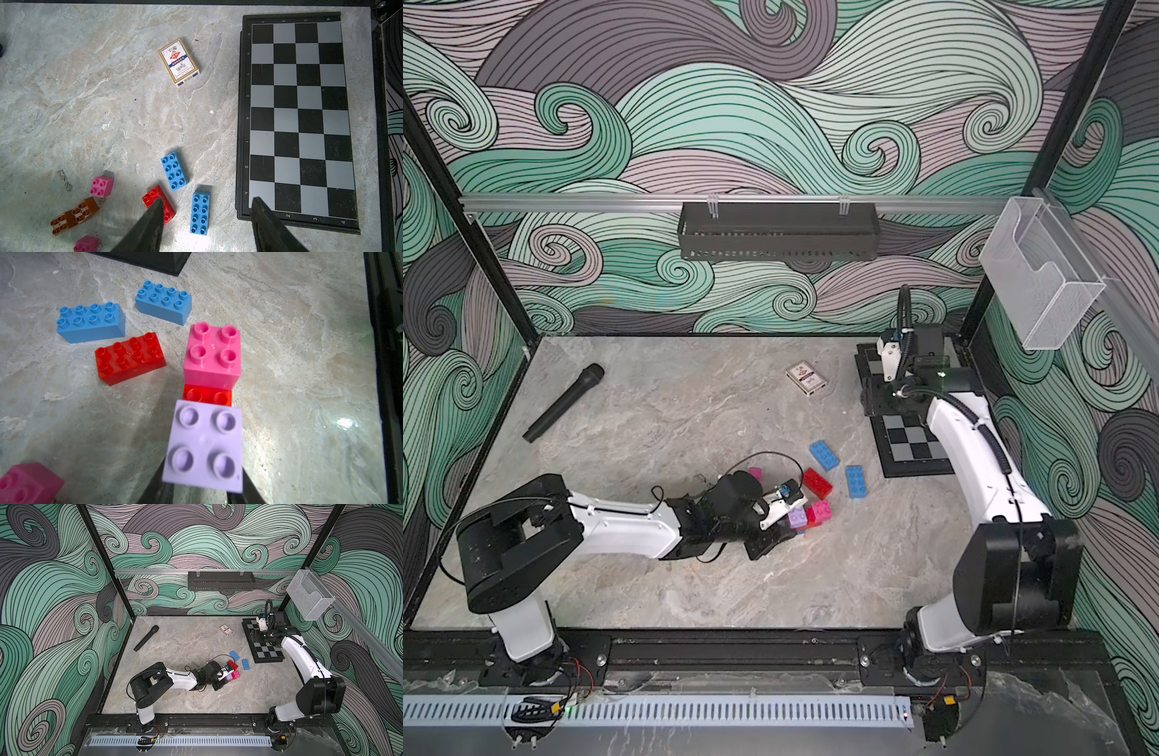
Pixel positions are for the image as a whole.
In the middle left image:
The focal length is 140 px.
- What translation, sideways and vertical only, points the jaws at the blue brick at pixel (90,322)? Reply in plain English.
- Adjust 11.6 centimetres to the left and 7.2 centimetres up.
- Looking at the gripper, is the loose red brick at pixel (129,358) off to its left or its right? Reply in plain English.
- Left, that's it.
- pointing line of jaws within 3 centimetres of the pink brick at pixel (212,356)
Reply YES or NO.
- NO.
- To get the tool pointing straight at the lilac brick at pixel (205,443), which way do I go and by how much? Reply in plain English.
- The move is 0.2 centimetres to the right and 4.1 centimetres up.
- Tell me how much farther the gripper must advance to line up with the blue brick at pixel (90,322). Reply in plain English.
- 9.9 centimetres more.
